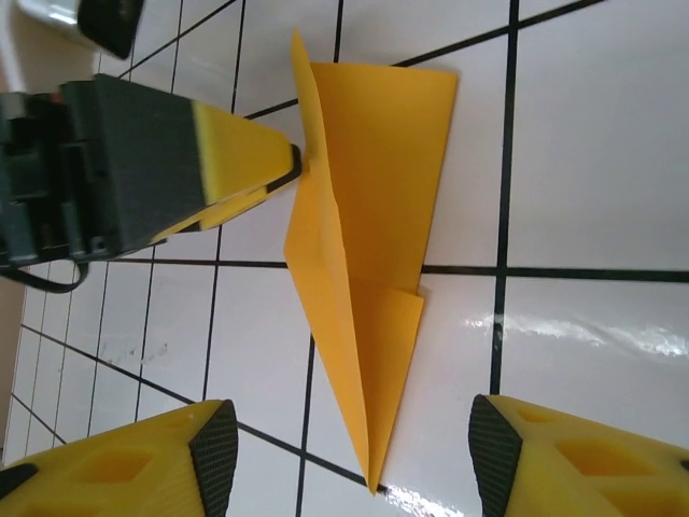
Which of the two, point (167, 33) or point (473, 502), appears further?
point (167, 33)

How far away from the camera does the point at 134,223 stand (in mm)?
148

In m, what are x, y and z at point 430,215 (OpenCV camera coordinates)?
(0.038, -0.021, 0.189)

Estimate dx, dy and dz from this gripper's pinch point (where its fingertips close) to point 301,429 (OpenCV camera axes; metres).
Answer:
(-0.025, 0.055, 0.135)

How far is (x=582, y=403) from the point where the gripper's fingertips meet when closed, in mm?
94

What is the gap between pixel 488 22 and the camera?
0.180 m

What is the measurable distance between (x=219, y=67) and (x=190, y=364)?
0.224 meters

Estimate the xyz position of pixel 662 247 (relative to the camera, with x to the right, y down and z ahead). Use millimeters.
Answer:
(101, -5, 133)

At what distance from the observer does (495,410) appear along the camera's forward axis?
0.259 ft

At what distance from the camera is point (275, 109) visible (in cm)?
27.1

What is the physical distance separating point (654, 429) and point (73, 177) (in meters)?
0.211

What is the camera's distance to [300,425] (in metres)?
0.228

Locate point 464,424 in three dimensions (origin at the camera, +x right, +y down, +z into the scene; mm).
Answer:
(48, 65, 169)

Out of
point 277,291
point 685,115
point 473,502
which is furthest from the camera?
point 277,291

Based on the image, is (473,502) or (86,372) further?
(86,372)

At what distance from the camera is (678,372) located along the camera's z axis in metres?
0.127

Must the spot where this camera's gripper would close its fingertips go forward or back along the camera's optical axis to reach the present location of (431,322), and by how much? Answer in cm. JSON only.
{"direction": "forward", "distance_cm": 9.1}

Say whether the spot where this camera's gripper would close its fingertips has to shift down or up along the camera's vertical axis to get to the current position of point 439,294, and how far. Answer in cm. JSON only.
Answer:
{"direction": "up", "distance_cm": 2.1}

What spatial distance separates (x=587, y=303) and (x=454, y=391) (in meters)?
0.061

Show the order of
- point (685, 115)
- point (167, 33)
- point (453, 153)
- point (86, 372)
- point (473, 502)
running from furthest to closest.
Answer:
point (86, 372)
point (167, 33)
point (453, 153)
point (473, 502)
point (685, 115)

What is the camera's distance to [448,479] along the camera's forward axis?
0.171 m

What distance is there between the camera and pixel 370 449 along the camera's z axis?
19.4cm

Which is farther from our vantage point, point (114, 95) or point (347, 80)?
point (347, 80)

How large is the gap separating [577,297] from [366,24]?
175 mm

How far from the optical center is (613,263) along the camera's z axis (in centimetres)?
14.1

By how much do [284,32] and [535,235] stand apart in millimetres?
211

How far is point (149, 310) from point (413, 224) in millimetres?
262
